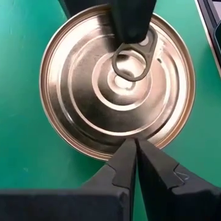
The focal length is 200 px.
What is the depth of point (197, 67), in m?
0.19
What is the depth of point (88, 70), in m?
0.12
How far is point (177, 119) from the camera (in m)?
0.12
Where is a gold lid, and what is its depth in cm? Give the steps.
Position in the image: (116, 80)
Opposite edges: (39, 97), (191, 62)
Apparent size = √((191 - 39)² + (97 - 62)²) = 156 px
Actual size ≈ 8.9 cm
Distance from the camera = focal length × actual size / apparent size = 200 × 8.9 / 156 = 11.4 cm
